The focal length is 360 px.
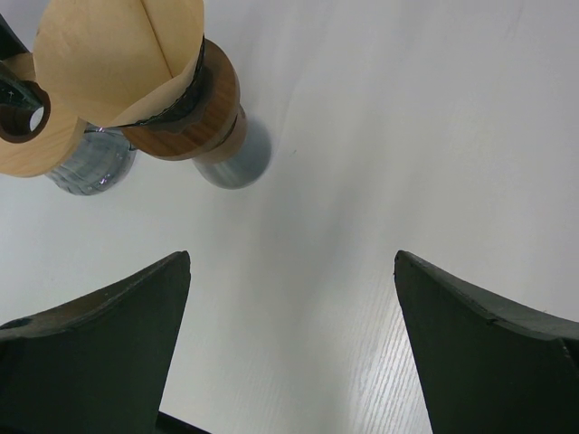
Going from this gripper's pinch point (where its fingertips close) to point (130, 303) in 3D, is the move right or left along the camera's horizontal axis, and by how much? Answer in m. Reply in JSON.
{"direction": "left", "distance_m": 0.044}

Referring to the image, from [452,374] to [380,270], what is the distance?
0.269 metres

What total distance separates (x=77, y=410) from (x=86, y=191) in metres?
0.395

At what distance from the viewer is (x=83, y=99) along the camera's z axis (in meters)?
0.208

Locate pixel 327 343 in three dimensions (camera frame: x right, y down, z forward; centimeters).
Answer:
(3.5, 12.6, 36.0)

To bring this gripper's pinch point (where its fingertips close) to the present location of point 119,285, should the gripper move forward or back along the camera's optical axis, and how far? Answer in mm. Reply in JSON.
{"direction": "back", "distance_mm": 45}

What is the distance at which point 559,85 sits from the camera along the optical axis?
1.167 ft

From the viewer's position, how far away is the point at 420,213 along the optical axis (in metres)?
0.362

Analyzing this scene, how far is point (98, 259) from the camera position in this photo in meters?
0.413

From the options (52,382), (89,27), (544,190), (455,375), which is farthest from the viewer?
(544,190)

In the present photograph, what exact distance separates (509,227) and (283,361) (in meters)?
0.264

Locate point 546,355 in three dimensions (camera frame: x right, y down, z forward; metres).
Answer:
(0.043, 0.023, 0.060)

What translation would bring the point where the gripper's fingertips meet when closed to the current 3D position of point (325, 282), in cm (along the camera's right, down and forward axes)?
(3.4, 4.9, 21.9)

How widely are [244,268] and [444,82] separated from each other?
0.292 meters

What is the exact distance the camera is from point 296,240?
37.9 cm

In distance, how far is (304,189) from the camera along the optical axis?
38.4 centimetres

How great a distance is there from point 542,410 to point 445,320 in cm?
3.6

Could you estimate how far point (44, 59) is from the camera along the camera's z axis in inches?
8.11

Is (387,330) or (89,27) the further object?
(387,330)

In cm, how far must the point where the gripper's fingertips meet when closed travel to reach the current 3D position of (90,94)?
16.9

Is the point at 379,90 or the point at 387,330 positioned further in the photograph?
the point at 379,90

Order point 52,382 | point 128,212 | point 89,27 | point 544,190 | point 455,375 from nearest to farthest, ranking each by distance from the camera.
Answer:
point 52,382, point 455,375, point 89,27, point 544,190, point 128,212

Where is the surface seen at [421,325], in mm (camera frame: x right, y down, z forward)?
(43, 36, 119)

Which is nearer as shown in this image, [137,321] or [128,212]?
[137,321]

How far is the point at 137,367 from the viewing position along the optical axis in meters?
0.100

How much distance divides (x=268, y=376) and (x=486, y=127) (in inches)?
13.50

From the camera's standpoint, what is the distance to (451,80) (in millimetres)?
374
